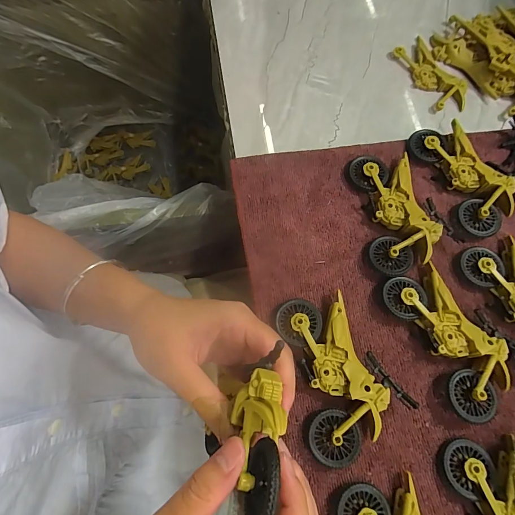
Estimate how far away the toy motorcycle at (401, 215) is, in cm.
29.6
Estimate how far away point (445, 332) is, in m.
0.251
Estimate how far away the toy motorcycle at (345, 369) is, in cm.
25.1
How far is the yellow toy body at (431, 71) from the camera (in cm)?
36.4
